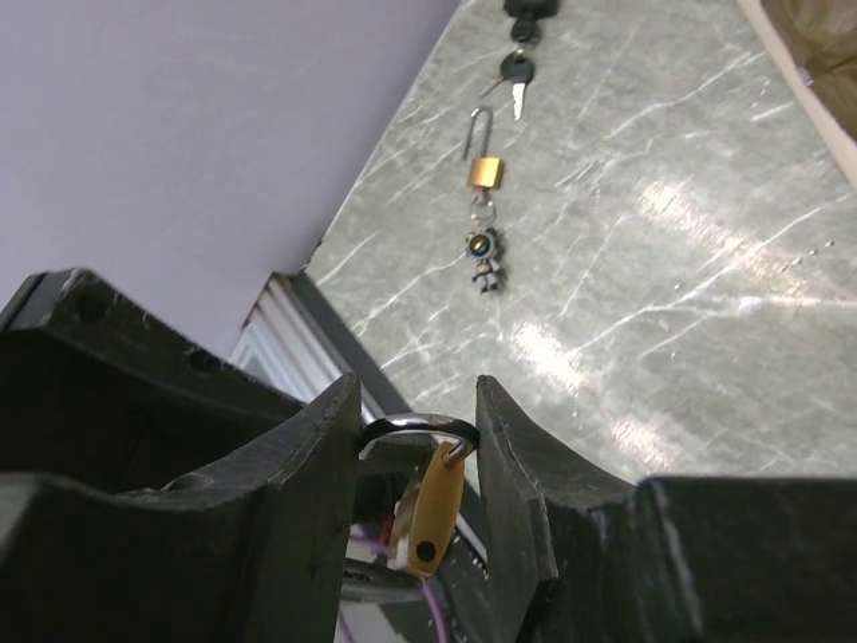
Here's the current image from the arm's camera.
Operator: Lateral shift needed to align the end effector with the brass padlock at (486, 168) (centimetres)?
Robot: right: 5
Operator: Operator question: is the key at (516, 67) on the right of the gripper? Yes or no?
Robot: Yes.
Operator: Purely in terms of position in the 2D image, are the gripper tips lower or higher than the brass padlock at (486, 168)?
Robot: Lower.
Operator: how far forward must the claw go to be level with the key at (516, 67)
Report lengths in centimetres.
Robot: 40
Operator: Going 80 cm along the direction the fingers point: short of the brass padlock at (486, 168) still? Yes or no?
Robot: No.
